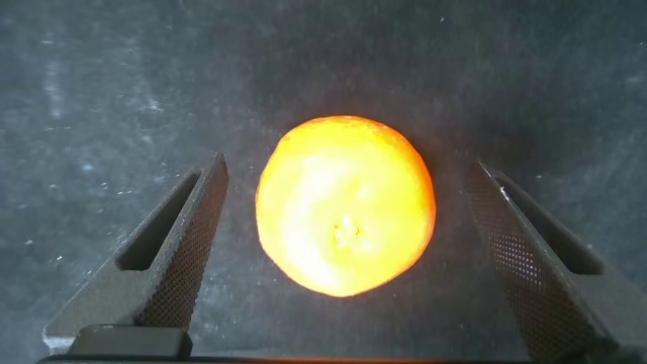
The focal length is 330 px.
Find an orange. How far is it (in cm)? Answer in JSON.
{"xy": [347, 202], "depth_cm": 11.3}
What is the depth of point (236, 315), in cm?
19.8
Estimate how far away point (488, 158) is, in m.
0.159
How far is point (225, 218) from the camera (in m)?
0.173
